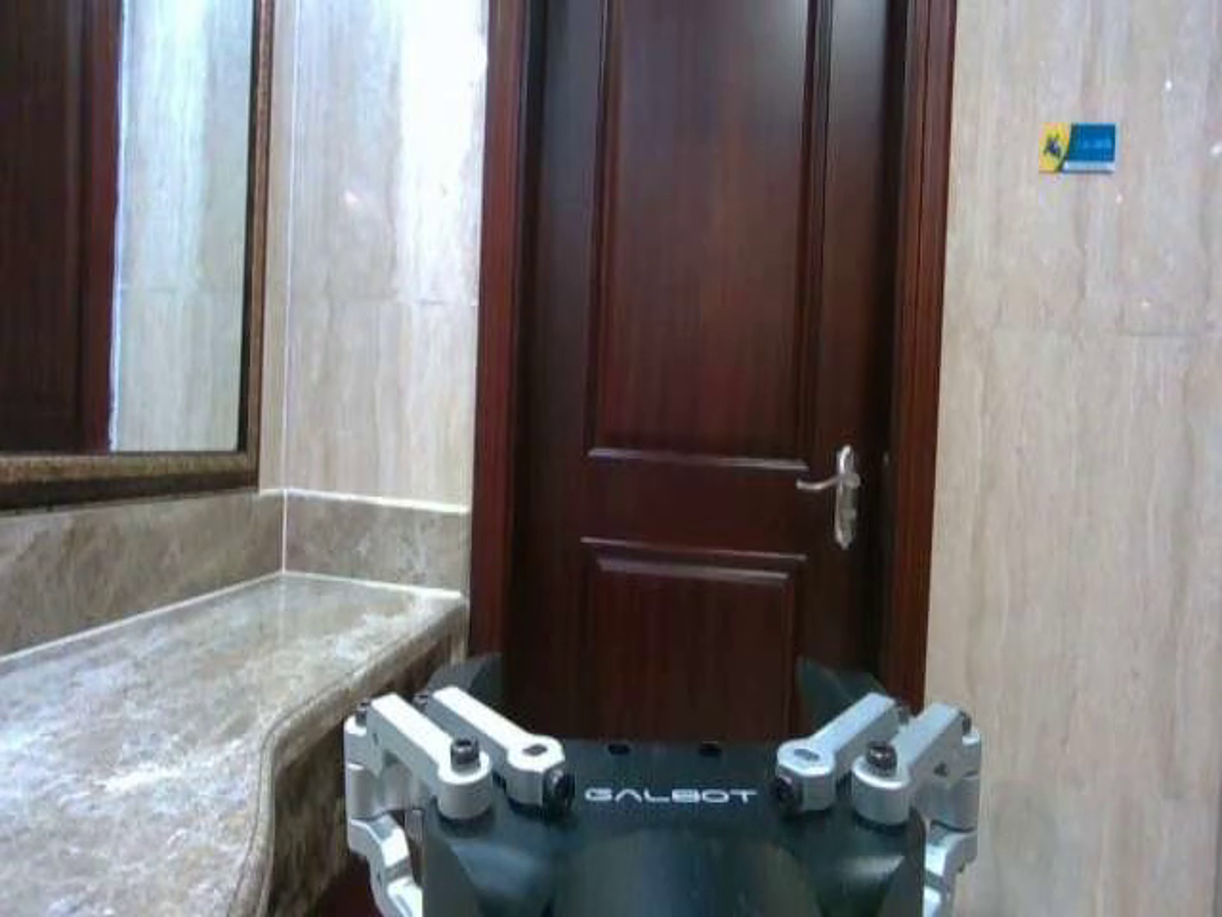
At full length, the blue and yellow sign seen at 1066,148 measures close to 0.121 m.
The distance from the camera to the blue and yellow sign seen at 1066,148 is 1.056 m.
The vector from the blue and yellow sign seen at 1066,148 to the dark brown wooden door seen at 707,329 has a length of 0.647 m.
